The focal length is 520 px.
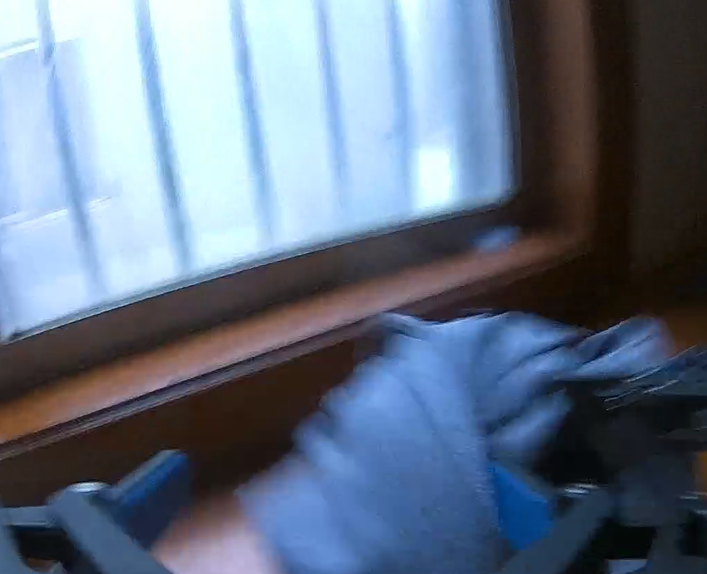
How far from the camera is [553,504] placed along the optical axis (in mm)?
95

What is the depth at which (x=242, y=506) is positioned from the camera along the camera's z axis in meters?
0.380

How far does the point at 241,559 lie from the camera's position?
326 millimetres

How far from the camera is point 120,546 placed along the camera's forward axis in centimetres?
7.0

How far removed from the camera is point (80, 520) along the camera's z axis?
7.7cm
